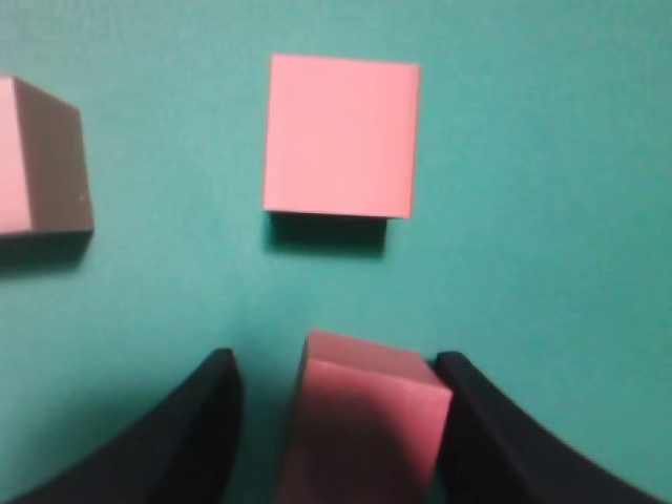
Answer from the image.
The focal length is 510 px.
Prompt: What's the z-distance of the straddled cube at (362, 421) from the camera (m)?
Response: 0.100m.

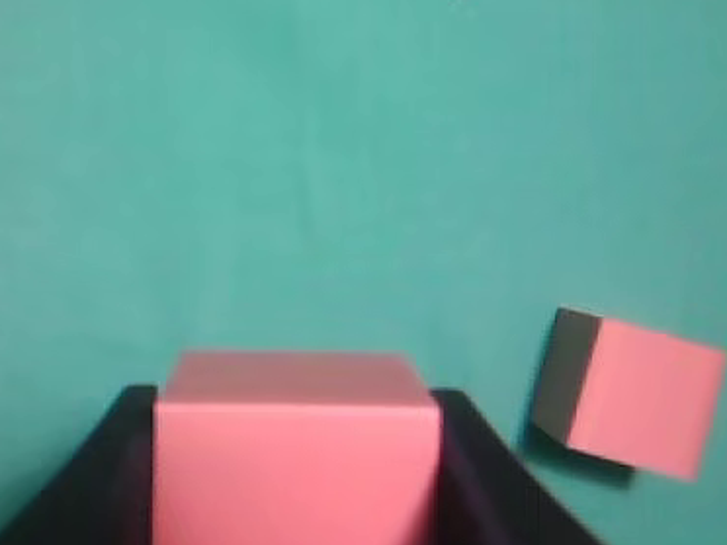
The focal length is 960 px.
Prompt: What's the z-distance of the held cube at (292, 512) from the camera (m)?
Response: 0.106m.

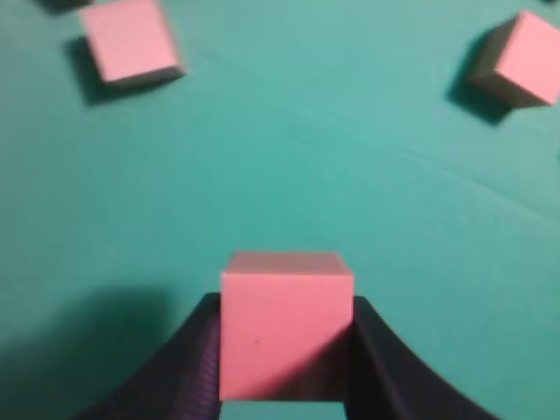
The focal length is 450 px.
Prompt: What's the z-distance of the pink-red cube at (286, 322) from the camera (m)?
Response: 0.102m.

